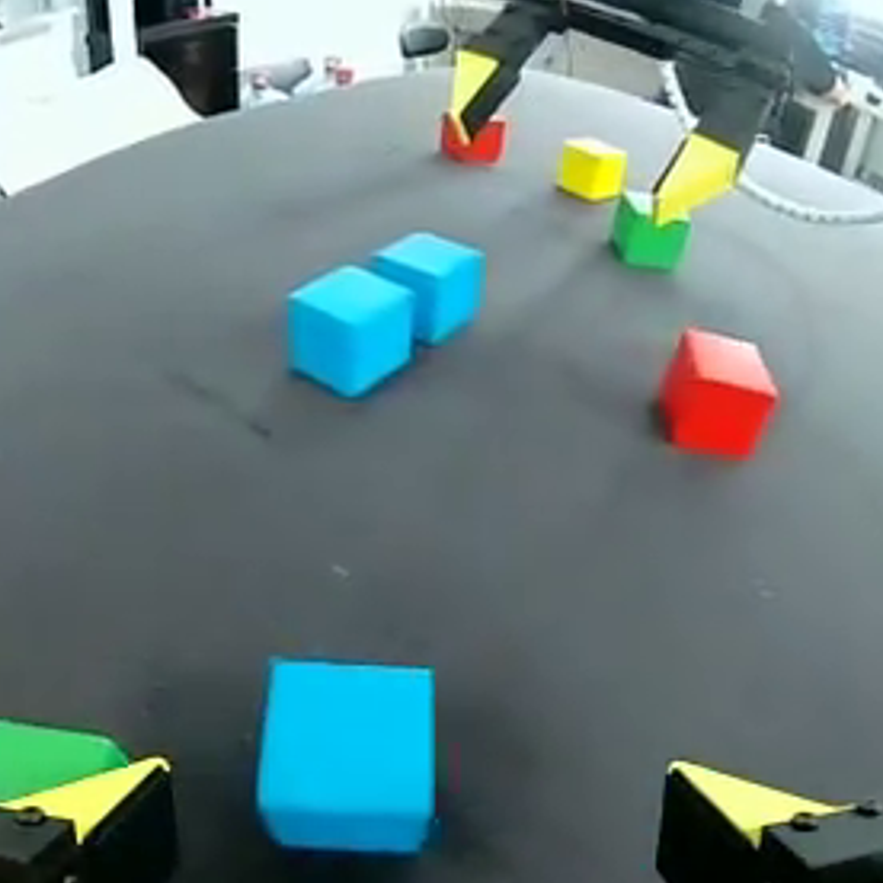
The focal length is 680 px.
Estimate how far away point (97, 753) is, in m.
0.109
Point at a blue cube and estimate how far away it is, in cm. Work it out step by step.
Location: (343, 769)
Edges: (262, 753), (434, 762)
Size in pixels = √((434 - 262)² + (762 - 753)²) = 172 px
Real size ≈ 3.0 cm
Depth = focal length × real size / size in pixels = 680 × 3.0 / 172 = 11.9 cm
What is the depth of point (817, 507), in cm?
20.6
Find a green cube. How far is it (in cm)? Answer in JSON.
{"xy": [17, 759], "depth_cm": 10.5}
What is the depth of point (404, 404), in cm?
22.4
